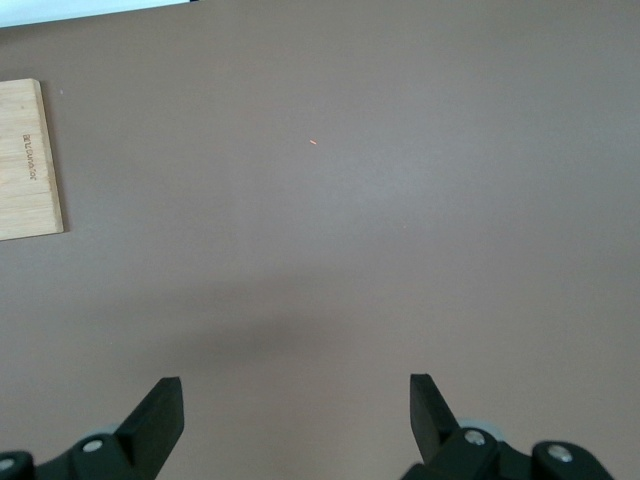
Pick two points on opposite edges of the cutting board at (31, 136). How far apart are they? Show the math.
Actual span ≈ 24.2 cm
Edges: (31, 79), (31, 236)
Apparent span = 236 − 79 = 157 px
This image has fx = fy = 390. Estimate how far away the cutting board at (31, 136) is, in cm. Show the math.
Distance = focal length × actual span ÷ apparent span = 390 × 24.2 ÷ 157 = 60.1 cm
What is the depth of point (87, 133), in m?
0.61
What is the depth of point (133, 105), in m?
0.60
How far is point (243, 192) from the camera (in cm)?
60.8
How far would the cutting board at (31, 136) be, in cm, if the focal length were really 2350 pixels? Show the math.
Distance = focal length × actual span ÷ apparent span = 2350 × 24.2 ÷ 157 = 362.2 cm
